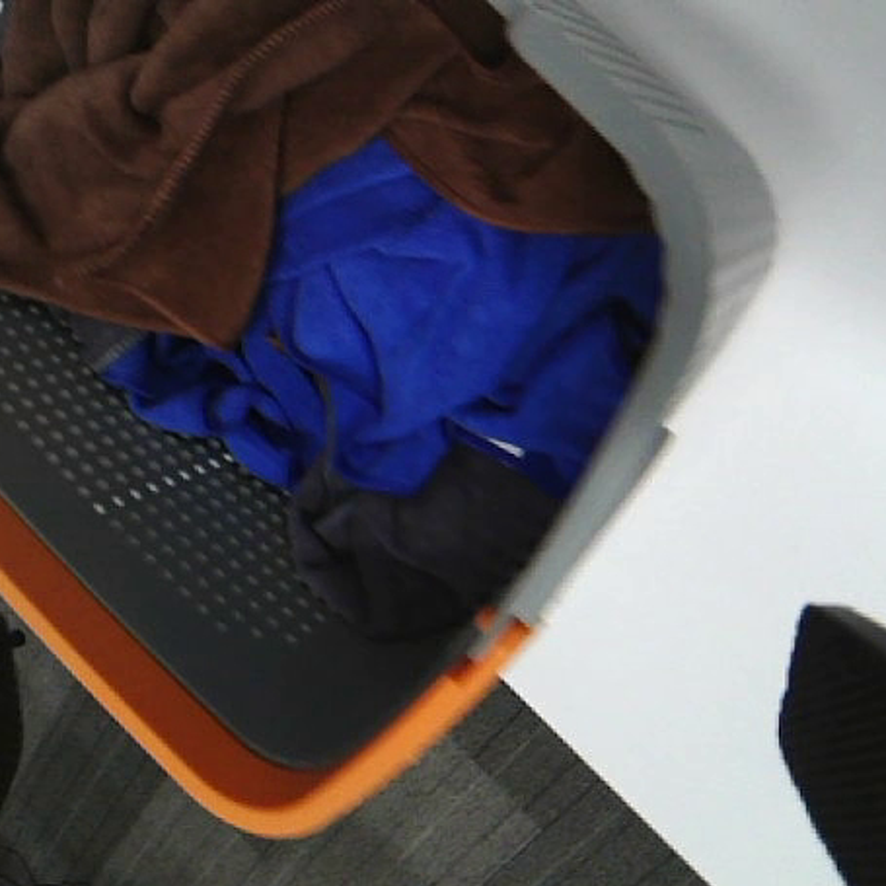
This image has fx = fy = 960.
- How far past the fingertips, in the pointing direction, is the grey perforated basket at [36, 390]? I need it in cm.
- Roughly 32.0 cm.
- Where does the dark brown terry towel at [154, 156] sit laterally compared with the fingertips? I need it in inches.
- My estimate is 3.6 in to the left.
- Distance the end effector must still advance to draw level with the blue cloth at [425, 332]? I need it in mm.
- Around 274 mm forward.
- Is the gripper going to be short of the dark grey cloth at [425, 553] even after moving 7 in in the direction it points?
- Yes
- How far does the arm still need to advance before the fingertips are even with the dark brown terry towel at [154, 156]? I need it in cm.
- That'd be 29.1 cm.
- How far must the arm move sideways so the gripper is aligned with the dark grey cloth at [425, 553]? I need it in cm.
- Estimate: 1.4 cm to the right.
